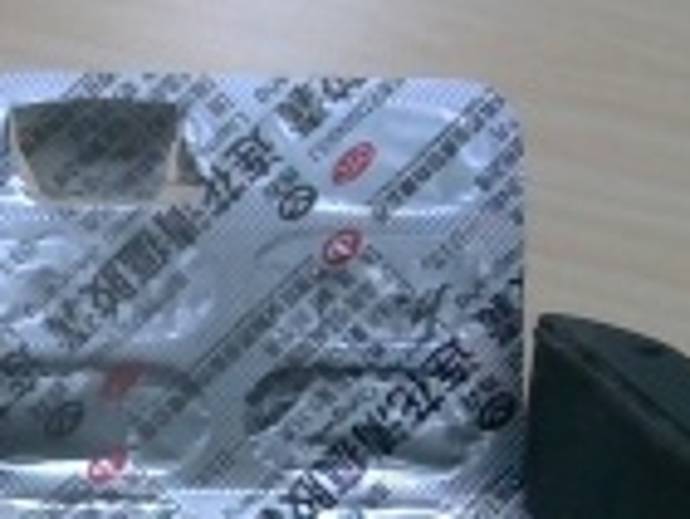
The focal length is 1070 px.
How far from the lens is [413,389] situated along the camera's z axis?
9.7 centimetres

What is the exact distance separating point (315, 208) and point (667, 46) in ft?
0.743

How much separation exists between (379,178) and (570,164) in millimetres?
174

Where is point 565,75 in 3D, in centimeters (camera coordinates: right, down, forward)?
(5.3, -4.5, 28.4)

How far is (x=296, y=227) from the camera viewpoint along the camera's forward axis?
9.5cm

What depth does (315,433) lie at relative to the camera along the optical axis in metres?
0.095

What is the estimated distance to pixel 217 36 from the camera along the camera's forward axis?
0.269 m

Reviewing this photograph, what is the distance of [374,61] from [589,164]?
0.057 meters

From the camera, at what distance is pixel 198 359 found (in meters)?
0.093

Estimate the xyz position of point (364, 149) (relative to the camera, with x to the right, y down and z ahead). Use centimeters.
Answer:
(0.1, -1.0, 9.7)

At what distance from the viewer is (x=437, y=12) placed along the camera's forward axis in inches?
11.47

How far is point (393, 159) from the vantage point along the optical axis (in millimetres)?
98

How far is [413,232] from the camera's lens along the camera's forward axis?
97 millimetres

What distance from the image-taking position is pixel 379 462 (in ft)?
0.318

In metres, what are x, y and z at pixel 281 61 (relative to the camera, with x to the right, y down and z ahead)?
(-0.017, -0.049, 0.267)
